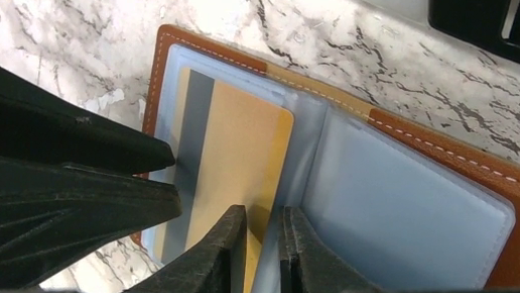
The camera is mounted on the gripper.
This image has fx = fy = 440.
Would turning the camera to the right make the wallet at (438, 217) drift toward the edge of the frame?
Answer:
no
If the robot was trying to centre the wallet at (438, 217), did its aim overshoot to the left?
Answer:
yes
